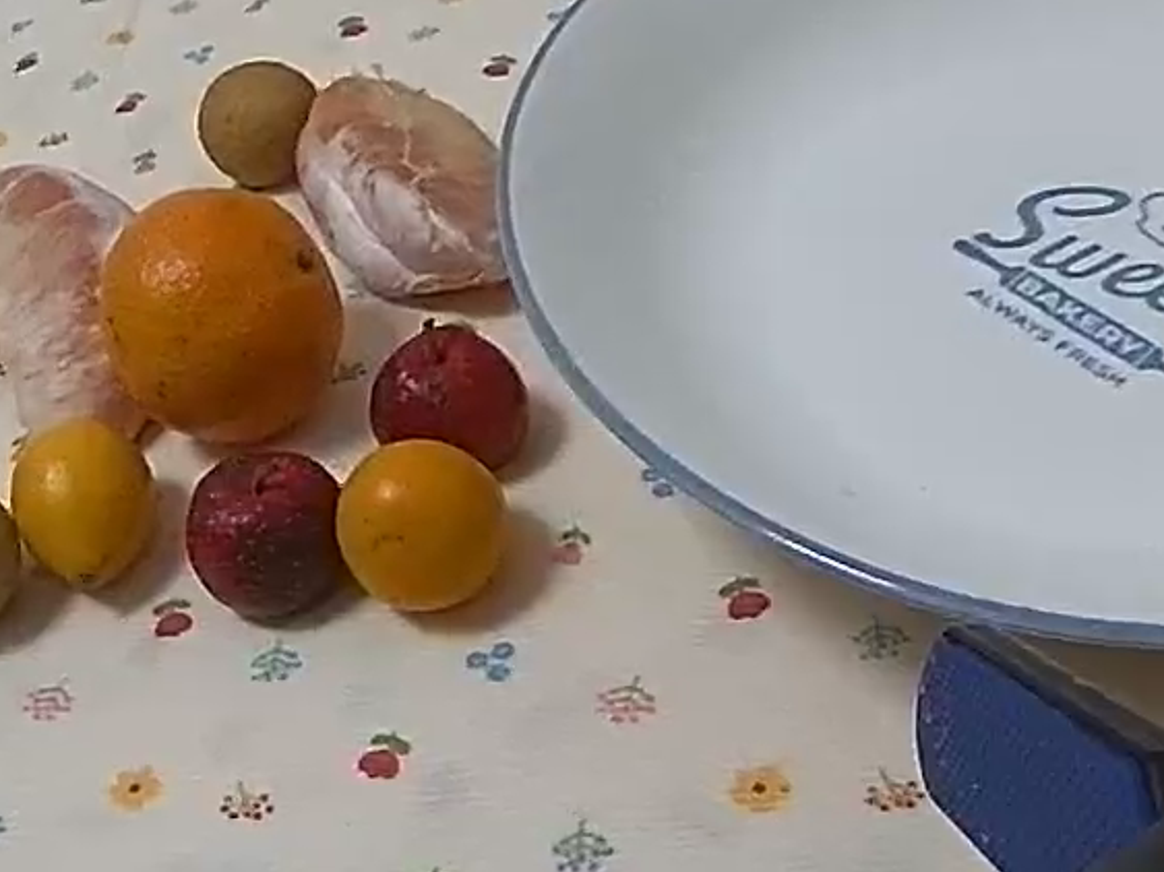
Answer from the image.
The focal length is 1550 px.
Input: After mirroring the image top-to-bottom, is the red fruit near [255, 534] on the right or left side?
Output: left
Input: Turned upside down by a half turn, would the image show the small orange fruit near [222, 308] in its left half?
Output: no
